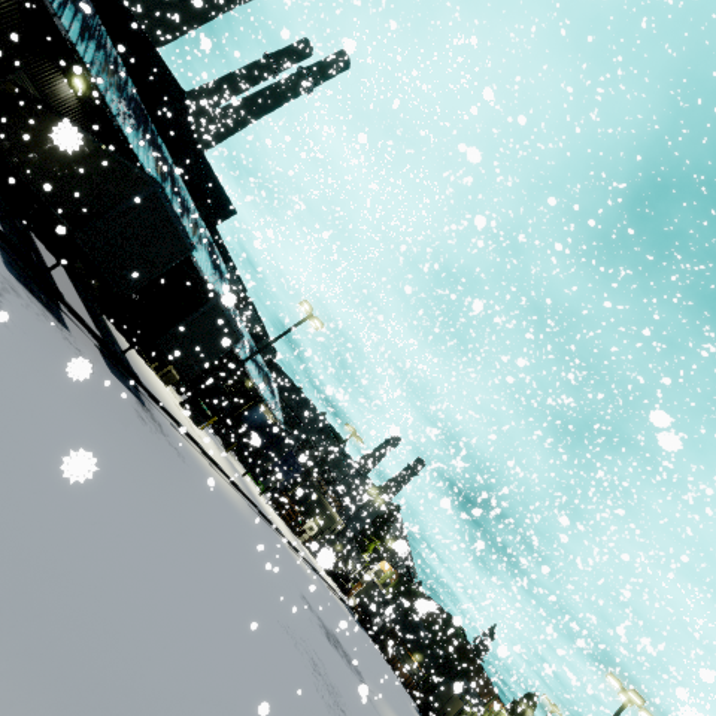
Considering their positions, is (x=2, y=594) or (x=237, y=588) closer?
(x=2, y=594)

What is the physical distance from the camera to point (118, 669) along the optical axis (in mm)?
5244

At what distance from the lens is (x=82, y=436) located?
9.11 m

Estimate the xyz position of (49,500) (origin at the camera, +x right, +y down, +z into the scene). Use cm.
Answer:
(-408, 186, 624)

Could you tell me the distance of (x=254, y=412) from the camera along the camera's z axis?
186 feet

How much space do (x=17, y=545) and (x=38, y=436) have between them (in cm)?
274

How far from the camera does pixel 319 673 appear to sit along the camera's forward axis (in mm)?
15725

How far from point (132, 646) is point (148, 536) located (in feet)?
10.9

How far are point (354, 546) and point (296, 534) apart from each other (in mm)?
13417

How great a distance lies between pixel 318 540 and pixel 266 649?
1787 inches

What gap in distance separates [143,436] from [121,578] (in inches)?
327

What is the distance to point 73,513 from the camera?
6624 mm

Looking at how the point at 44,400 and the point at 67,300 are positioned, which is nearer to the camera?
the point at 44,400

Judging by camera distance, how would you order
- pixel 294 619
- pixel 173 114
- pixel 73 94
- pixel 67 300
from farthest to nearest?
pixel 173 114
pixel 73 94
pixel 294 619
pixel 67 300

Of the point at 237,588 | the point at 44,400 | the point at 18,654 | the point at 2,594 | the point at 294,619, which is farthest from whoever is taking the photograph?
the point at 294,619

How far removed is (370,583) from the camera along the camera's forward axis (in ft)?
186

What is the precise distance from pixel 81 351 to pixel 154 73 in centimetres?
1915

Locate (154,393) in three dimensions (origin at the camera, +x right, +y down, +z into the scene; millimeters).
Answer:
(-8973, 1490, 20649)

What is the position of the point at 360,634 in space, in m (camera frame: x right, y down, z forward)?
(0.03, 26.20, 46.82)

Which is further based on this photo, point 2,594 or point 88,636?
point 88,636

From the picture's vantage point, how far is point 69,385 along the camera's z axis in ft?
34.4

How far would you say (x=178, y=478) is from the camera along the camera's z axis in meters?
15.1

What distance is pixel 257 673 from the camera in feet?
31.8
